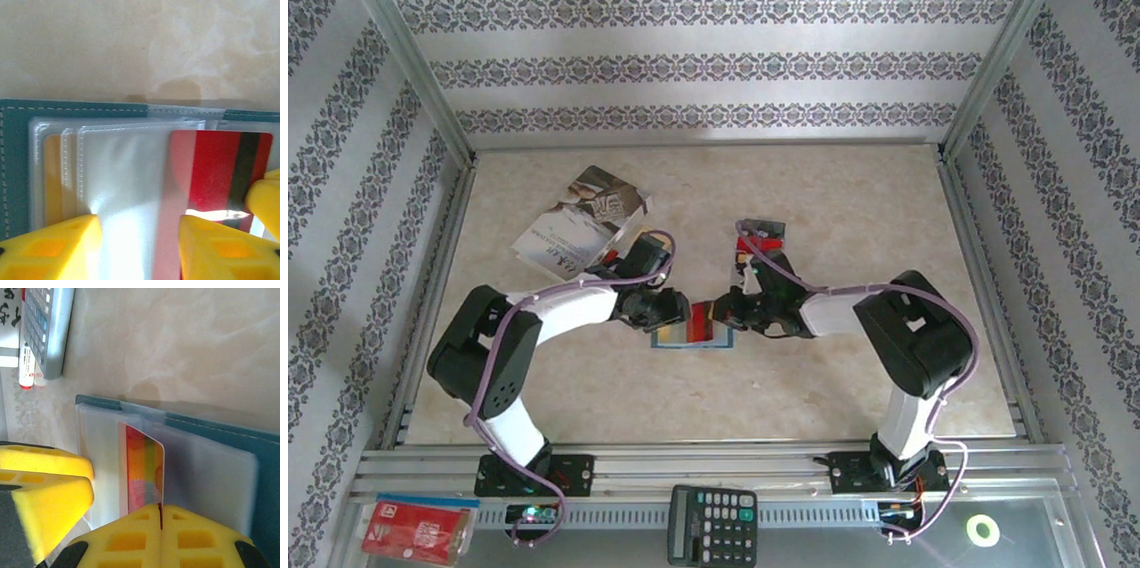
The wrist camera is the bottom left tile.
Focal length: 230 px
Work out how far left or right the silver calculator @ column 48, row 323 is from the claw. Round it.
left: 9 centimetres

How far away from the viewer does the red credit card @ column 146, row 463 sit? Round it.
12 centimetres

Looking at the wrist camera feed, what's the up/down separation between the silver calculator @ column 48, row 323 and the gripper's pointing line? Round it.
up: 7 centimetres

